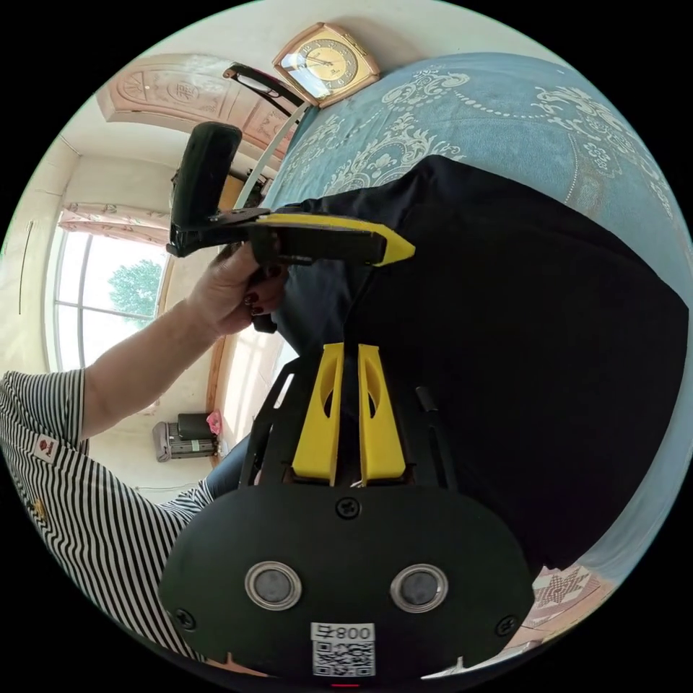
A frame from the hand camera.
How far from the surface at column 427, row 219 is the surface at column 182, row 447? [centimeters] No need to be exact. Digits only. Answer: 323
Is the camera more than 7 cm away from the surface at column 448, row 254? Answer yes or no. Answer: Yes.
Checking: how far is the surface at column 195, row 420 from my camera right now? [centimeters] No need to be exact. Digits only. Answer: 214
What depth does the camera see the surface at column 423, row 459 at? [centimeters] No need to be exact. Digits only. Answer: 6
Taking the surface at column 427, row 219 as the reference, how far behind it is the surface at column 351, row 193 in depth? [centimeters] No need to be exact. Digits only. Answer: 6
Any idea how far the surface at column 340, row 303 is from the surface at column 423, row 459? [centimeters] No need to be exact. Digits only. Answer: 15
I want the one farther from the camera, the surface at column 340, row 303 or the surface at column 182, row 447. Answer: surface at column 182, row 447
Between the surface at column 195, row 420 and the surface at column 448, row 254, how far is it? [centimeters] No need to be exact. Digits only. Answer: 305
